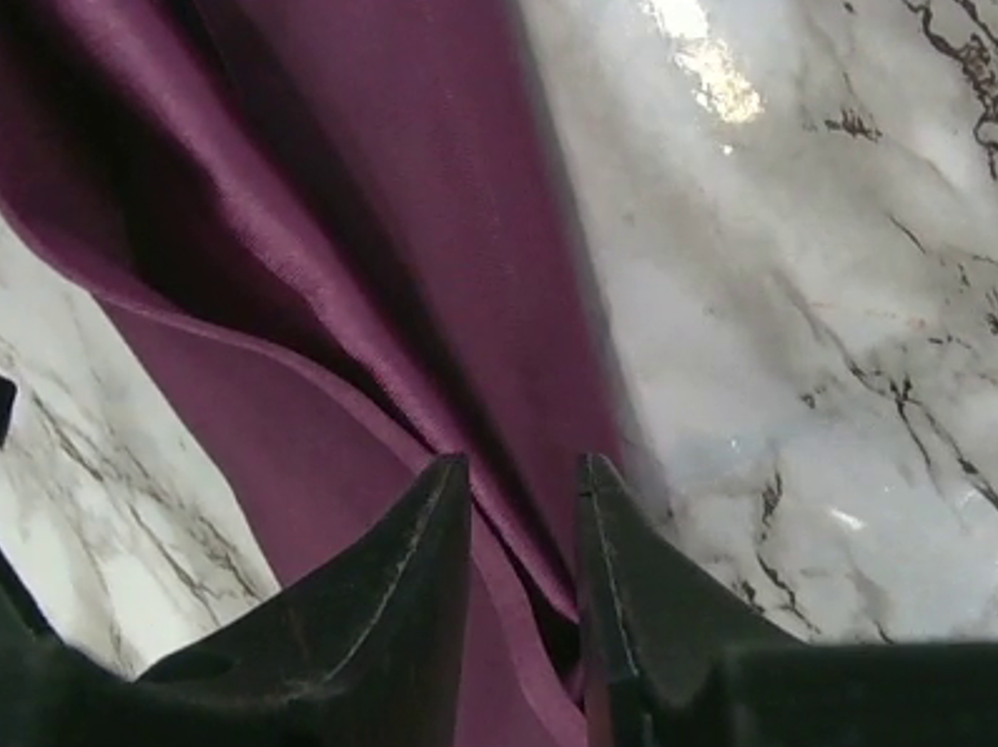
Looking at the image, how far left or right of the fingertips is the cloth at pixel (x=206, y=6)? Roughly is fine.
The horizontal offset in the image from the tool tip to the cloth at pixel (x=206, y=6) is 6 centimeters left.
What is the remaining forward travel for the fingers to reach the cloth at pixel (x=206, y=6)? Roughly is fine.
The gripper's remaining advance to be level with the cloth at pixel (x=206, y=6) is 8 centimeters.
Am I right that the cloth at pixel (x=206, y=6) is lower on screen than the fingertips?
No.
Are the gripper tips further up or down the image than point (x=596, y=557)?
In the image, the gripper tips appear further up.
